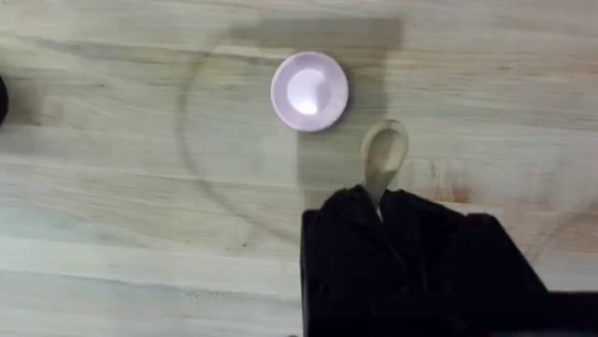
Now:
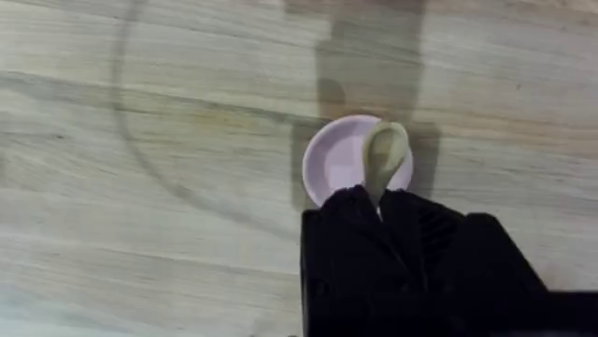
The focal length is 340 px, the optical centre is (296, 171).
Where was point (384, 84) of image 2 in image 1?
[323, 31]
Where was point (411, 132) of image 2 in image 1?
[346, 65]
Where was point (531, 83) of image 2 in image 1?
[423, 23]
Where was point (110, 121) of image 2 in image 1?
[137, 71]
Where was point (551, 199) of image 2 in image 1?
[456, 110]
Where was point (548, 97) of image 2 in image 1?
[438, 32]
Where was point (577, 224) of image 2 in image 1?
[480, 128]
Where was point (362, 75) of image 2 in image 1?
[307, 26]
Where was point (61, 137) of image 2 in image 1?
[102, 85]
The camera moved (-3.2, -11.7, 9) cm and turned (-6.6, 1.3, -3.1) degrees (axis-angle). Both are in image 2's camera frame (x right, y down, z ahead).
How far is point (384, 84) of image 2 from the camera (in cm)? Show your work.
Same point in image 1: (323, 31)
Lens distortion: small
With the camera's turn undone = (323, 31) rotated by (6.6, -1.3, 3.1) degrees = (326, -15)
Disparity in y = -15 - 84 = -99 px
Pixels from centre = -15 - 171 = -186 px
Depth = (focal length * move down - pixels from centre * move ahead) / disparity = (340 * (-11.7) - (-186) * 9) / (-99) = (-3978 - (-1674)) / (-99) = -2304 / (-99) = 23.3 cm
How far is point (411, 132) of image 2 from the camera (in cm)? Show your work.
Same point in image 1: (346, 65)
Lens distortion: small
With the camera's turn undone = (346, 65) rotated by (6.6, -1.3, 3.1) degrees = (347, 24)
Disparity in y = 24 - 132 = -108 px
Pixels from centre = 24 - 171 = -147 px
Depth = (focal length * move down - pixels from centre * move ahead) / disparity = (340 * (-11.7) - (-147) * 9) / (-108) = (-3978 - (-1323)) / (-108) = -2655 / (-108) = 24.6 cm
